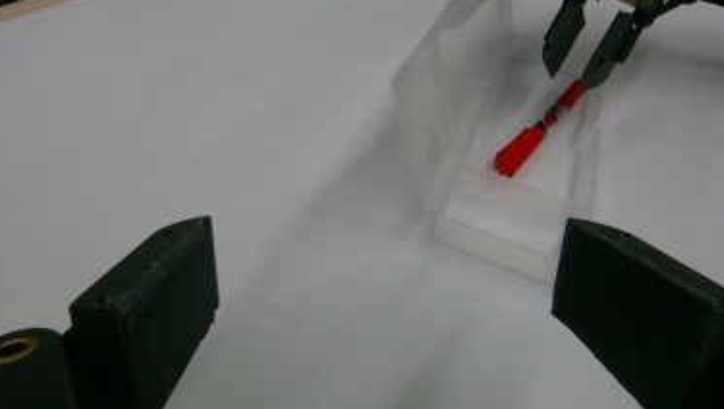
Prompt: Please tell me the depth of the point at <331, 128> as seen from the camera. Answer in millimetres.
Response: That's 277 mm.

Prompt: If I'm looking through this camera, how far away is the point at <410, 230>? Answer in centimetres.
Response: The camera is 23 cm from the point at <410, 230>.

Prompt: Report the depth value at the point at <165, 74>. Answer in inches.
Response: Roughly 12 in.

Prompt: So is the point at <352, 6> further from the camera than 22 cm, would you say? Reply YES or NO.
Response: YES

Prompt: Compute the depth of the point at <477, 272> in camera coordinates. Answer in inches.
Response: Its depth is about 8 in.

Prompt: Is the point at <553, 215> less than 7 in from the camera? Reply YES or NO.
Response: NO

